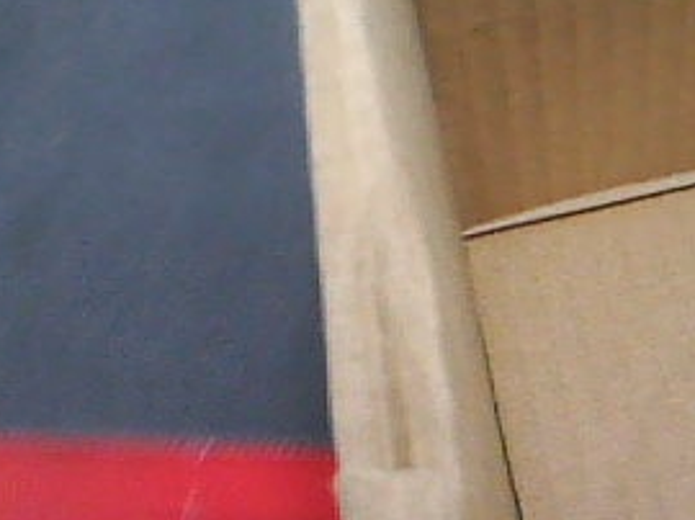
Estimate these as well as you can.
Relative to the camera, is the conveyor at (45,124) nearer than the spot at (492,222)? No
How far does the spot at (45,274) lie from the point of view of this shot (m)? About 0.558 meters
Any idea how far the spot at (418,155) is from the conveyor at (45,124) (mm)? About 511 millimeters
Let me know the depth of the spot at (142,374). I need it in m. About 0.516 meters
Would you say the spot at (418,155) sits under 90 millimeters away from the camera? No
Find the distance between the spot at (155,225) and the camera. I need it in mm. About 566 millimeters
